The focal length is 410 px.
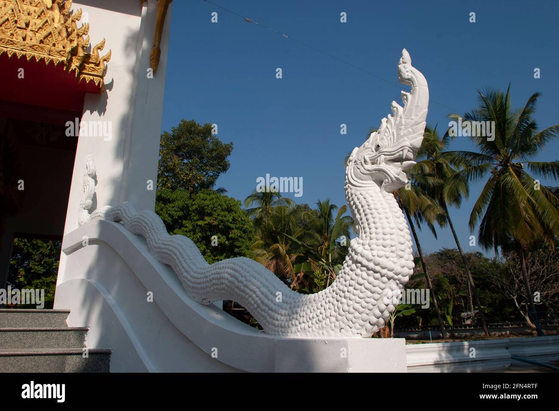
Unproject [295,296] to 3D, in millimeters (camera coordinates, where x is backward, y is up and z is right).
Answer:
(-2143, -475, 82)

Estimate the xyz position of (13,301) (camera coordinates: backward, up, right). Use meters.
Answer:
(-7.00, -1.63, -4.54)

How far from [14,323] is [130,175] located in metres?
2.45

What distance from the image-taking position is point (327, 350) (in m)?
1.75

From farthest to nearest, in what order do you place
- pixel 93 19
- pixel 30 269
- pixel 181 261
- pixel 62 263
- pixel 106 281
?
pixel 30 269 → pixel 93 19 → pixel 62 263 → pixel 106 281 → pixel 181 261

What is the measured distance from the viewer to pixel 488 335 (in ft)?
55.1

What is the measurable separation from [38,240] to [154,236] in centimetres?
1721

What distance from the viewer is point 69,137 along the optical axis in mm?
8945

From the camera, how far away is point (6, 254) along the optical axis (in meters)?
9.31

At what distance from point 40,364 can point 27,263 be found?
56.6 ft

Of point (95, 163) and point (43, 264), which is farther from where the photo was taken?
point (43, 264)

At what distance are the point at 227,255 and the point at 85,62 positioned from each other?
1172 cm

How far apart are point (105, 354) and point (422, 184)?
17143 mm

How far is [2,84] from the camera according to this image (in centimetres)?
584

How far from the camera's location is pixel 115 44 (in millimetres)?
6211

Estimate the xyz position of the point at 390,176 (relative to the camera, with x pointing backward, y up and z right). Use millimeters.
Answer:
(-2033, 146, 551)

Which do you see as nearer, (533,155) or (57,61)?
(57,61)

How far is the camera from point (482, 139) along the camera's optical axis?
15.1 metres

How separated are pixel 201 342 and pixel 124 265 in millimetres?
1558

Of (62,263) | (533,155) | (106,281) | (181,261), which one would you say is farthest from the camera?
(533,155)

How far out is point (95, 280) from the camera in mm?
4246

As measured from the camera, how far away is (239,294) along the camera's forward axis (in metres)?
2.32
